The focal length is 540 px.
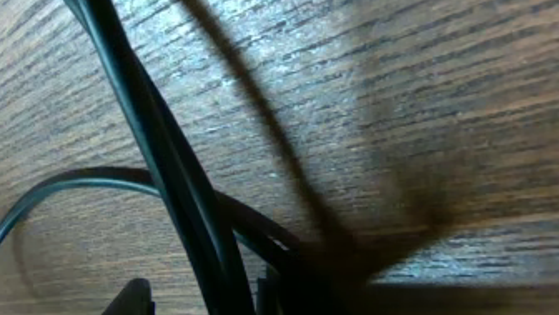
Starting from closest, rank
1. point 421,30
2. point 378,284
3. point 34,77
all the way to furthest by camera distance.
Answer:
1. point 421,30
2. point 378,284
3. point 34,77

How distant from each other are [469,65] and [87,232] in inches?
3.65

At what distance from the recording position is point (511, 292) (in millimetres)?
76

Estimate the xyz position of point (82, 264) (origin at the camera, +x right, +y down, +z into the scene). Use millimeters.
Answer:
(-48, 26, 130)

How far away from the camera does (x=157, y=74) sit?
0.091 meters

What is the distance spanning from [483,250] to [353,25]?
0.111 feet

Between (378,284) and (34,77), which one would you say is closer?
(378,284)

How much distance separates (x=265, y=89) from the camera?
8.1 cm

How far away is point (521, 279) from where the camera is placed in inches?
2.93

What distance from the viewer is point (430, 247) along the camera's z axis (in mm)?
79

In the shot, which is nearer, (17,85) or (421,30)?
(421,30)

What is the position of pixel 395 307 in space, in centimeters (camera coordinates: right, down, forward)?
(1.7, 2.3, 8.7)

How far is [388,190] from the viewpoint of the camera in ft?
0.257

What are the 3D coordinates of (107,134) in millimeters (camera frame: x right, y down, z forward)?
(-34, -5, 105)

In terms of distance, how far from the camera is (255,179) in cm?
9.0

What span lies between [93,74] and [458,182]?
6.6cm

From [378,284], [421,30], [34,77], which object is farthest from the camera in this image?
[34,77]

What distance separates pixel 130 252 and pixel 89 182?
18 millimetres

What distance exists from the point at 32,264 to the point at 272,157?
93 millimetres

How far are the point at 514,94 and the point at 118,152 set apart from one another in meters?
0.072

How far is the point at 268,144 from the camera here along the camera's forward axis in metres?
0.085

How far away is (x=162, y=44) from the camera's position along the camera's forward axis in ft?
0.286
